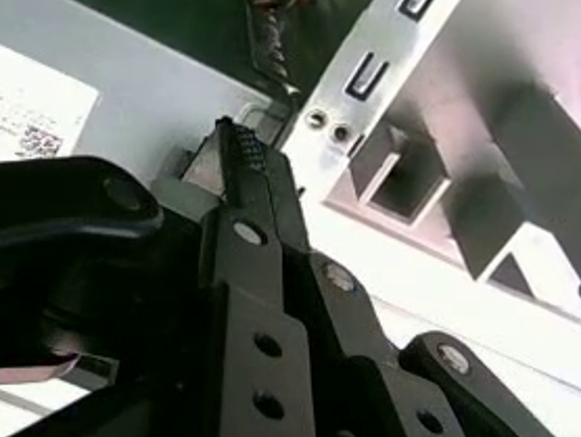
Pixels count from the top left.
please estimate depth for pixel (335, 304)
(in centimeters) Return JSON.
Answer: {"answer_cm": 12.2}
Now determine: pixel (9, 210) or pixel (458, 314), which is farther from the camera? Return JSON.
Answer: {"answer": "pixel (458, 314)"}
What distance is pixel (458, 258) from the camera at? (in centimeters) Return JSON.
Answer: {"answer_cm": 43.3}
Estimate depth: pixel (147, 24). (in centimeters) Return JSON.
Answer: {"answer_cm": 20.7}
Is it the case that pixel (11, 67) lies farther from the camera than pixel (253, 155)? Return JSON.
Answer: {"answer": true}
